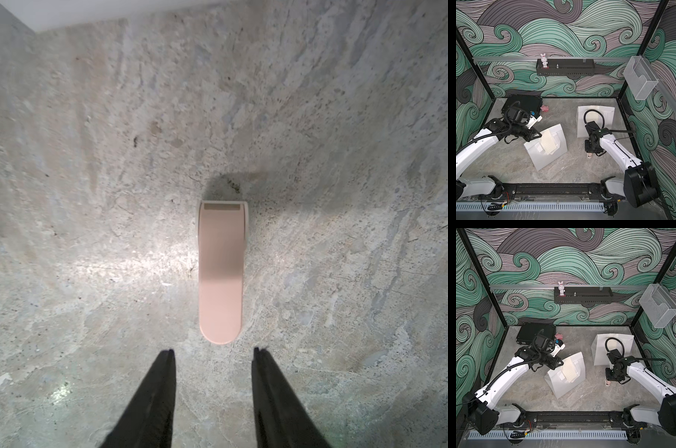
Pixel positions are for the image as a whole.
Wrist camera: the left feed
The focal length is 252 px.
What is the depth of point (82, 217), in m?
0.15
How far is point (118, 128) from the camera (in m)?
0.14
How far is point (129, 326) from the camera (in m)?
0.18
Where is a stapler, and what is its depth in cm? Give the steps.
Location: (220, 272)
Edges: (198, 272), (243, 273)
Size in the image = √((243 - 198)² + (273 - 272)²) = 45 px
Physical size ≈ 2.2 cm
Depth = focal length × physical size / size in the image = 252 × 2.2 / 45 = 12.3 cm
